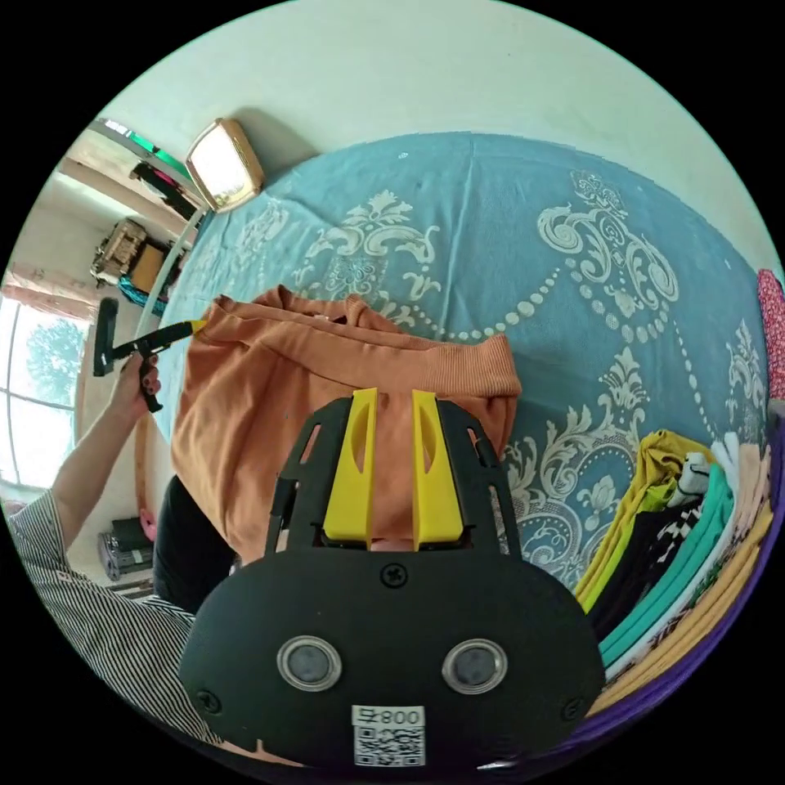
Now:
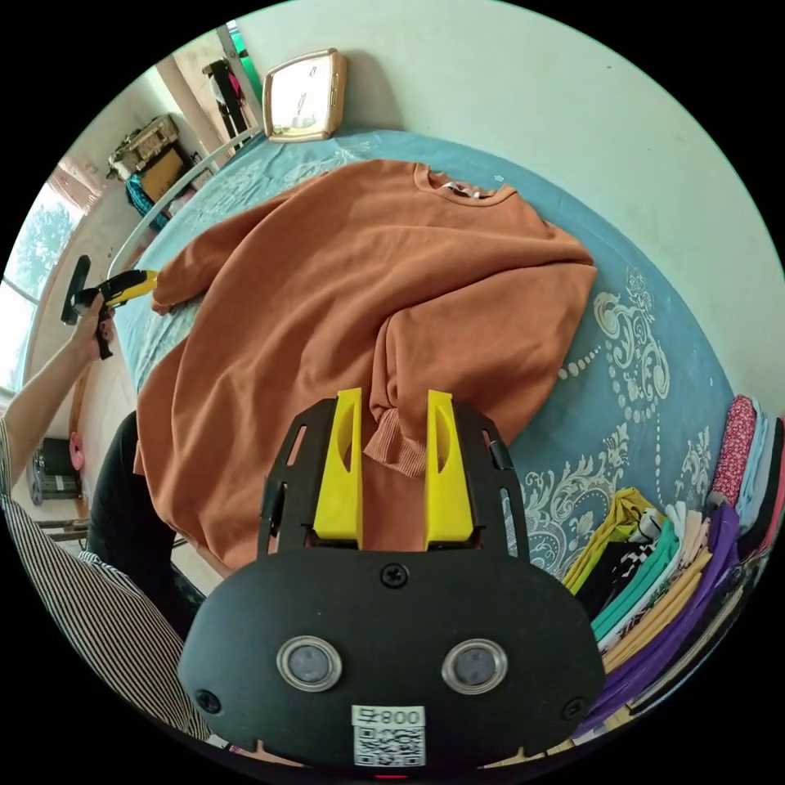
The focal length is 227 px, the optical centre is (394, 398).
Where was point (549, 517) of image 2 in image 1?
[543, 495]
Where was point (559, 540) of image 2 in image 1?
[569, 521]
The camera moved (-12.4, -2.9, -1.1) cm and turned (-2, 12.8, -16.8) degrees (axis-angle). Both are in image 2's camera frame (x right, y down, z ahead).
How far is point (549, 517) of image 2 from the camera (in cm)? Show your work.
In image 1: (543, 495)
Lens distortion: too large to triangulate
Depth ≈ 22.2 cm
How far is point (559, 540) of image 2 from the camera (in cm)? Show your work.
In image 1: (569, 521)
Lens distortion: too large to triangulate
Depth ≈ 21.4 cm
